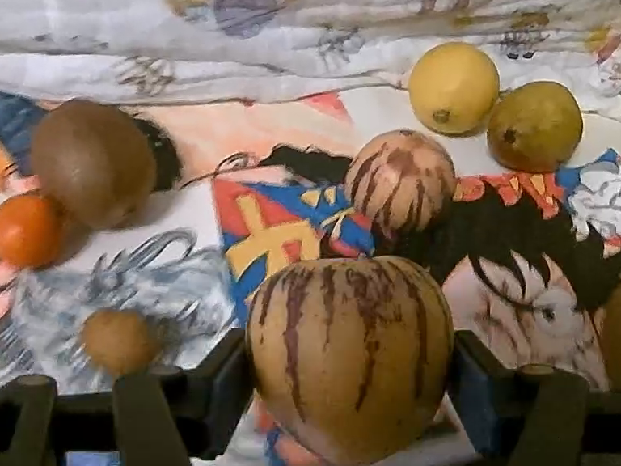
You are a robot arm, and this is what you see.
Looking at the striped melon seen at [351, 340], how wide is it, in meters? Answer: 0.045m.
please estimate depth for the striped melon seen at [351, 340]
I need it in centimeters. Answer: 12.5cm.
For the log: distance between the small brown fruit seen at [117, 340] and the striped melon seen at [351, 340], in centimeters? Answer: 11.5cm.
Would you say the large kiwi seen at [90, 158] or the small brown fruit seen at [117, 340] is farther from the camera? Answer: The large kiwi.
